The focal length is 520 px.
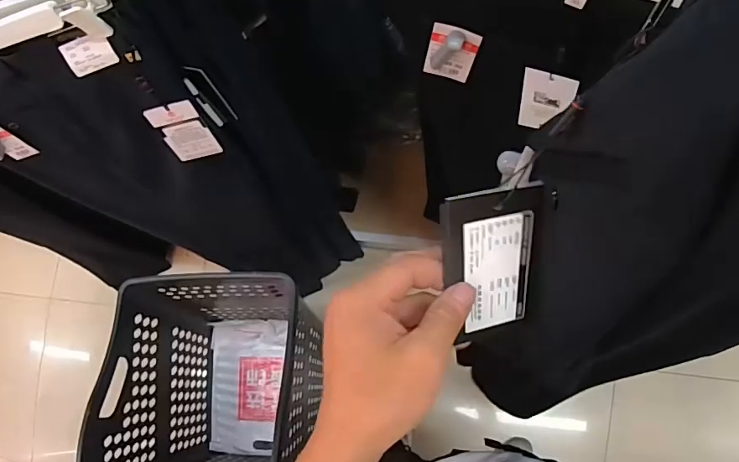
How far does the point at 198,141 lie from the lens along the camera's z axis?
0.58 m

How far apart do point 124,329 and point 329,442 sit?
2.734 ft

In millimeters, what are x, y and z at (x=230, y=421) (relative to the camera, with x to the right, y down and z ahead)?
(-363, 482, 1232)

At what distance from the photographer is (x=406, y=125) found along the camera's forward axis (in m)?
1.42

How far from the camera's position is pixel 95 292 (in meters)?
1.54

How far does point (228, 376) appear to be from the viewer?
1.31m

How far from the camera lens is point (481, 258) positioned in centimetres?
27.5

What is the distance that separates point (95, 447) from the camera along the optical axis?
31.25 inches

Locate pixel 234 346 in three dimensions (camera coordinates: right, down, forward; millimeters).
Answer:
(-364, 305, 1333)

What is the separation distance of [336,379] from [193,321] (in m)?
1.08

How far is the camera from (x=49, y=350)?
1494 mm

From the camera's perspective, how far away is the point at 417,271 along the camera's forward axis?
27.1 cm

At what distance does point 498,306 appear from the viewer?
0.973 ft

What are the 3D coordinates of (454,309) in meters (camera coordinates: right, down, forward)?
(0.045, 0.041, 0.270)
